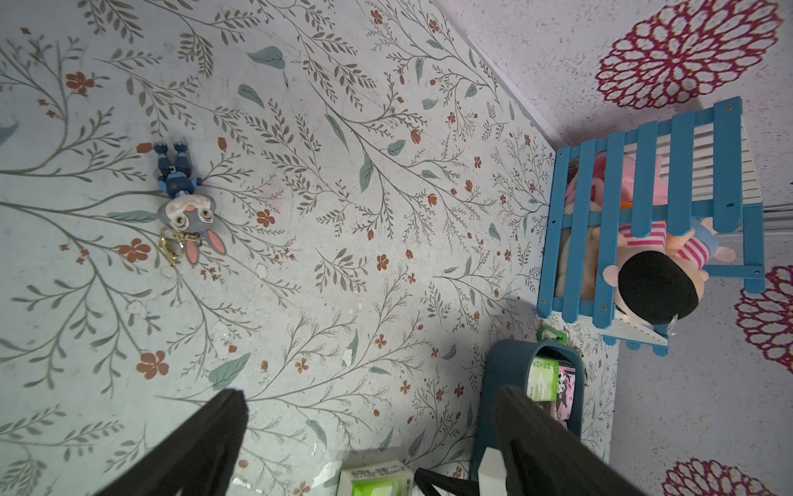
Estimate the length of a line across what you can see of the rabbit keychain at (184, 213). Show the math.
Real size ≈ 6.9 cm
Edge pixels: (173, 161), (196, 262)
Size in the image = √((196 − 173)² + (262 − 161)²) = 104 px
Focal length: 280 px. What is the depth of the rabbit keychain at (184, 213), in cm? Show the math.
Distance from the camera = focal length × real size ÷ size in the image = 280 × 6.9 ÷ 104 = 18.6 cm
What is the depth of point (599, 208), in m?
0.457
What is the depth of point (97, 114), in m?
0.186
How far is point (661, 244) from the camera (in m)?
0.417
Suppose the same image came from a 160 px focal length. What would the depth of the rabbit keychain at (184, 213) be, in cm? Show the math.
Distance from the camera = focal length × real size ÷ size in the image = 160 × 6.9 ÷ 104 = 10.6 cm
